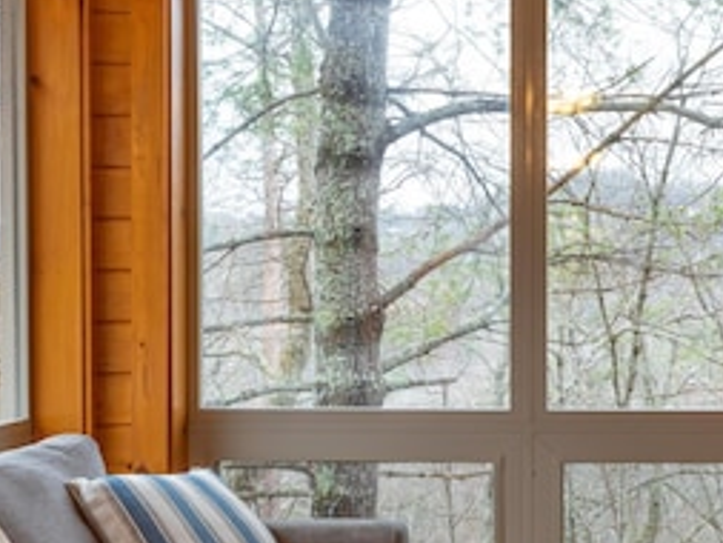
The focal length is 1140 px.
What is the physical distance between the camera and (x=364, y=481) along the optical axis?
324 centimetres

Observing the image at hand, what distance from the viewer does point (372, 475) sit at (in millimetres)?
3244

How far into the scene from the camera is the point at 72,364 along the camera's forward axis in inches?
127

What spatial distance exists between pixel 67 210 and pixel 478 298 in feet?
3.77

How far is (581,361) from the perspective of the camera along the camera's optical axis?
316 cm

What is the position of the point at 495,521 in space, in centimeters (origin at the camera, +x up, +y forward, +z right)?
(-71, 317, 38)

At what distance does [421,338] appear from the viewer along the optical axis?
325 centimetres

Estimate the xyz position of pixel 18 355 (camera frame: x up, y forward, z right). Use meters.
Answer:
(-0.23, 3.21, -0.92)

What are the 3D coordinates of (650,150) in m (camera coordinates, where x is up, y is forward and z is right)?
(0.34, 3.16, 0.81)

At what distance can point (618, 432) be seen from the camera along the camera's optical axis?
3102 millimetres

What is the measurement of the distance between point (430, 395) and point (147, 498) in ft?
3.26

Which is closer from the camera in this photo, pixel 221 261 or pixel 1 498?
pixel 1 498

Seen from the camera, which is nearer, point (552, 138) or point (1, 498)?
point (1, 498)

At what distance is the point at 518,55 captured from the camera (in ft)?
10.6

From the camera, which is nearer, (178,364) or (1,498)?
(1,498)

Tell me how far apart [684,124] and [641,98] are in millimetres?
140

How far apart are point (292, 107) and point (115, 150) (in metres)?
0.51

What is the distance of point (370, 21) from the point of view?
3326 mm

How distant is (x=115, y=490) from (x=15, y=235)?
1012 millimetres

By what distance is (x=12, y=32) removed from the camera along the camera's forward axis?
10.7 feet

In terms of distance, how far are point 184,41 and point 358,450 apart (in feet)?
4.15
